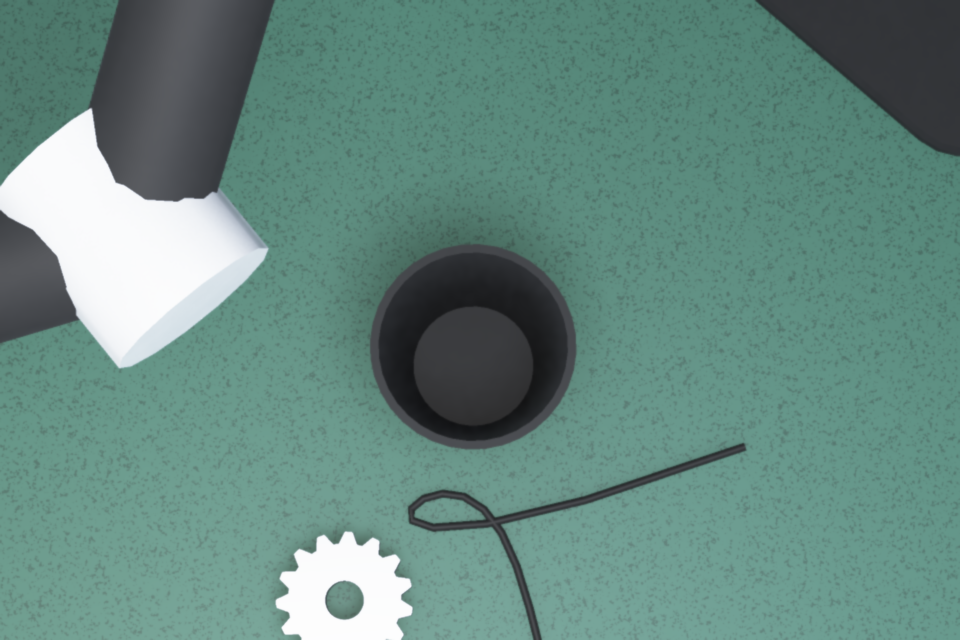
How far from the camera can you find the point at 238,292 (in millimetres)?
1134

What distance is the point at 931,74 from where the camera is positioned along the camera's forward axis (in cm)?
113.3

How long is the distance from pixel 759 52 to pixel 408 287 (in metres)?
0.18

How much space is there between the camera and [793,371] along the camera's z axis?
1.13 m

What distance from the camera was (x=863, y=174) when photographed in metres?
1.14

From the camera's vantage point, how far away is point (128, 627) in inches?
44.12

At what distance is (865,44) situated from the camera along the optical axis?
3.723 feet

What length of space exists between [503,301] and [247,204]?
0.10m

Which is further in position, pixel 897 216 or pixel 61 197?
pixel 897 216

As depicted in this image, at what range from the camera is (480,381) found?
3.696 ft

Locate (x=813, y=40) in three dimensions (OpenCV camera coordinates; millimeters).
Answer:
(125, -104, 1135)

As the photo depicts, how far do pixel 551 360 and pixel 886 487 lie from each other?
13.9 centimetres

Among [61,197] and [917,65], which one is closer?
[61,197]

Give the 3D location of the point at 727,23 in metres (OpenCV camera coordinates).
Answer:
(0.093, -0.112, 1.146)

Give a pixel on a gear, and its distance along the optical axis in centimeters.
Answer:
(336, 571), 110.6 centimeters

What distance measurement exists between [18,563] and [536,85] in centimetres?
26.2

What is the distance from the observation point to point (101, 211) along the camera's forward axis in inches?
33.79
